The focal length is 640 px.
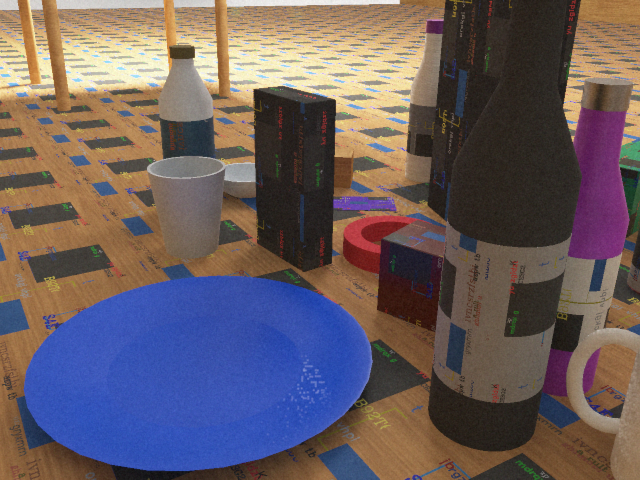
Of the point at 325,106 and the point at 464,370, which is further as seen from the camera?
the point at 325,106

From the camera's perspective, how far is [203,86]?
77.7 cm

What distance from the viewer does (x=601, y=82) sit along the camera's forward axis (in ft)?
1.362

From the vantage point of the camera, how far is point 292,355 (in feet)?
1.713

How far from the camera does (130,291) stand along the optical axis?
59.1 cm

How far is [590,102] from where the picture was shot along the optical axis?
0.418m

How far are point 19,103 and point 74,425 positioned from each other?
4.059ft

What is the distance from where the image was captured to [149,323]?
561 mm

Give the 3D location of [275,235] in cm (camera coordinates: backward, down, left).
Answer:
(-70.2, -0.5, 4.9)

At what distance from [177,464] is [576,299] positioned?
292mm

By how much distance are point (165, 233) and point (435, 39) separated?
0.476 m

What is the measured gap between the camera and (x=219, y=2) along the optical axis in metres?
1.484

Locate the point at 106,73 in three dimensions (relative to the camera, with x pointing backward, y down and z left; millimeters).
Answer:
(-1873, -491, 629)

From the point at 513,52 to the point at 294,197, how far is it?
33.4 cm

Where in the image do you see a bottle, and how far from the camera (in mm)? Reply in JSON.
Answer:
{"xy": [424, 106], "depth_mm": 921}

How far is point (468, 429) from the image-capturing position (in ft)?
1.396

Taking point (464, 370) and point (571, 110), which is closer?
point (464, 370)

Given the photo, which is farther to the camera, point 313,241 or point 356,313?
point 313,241

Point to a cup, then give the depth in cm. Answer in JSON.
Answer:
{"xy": [188, 203], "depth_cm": 66.7}
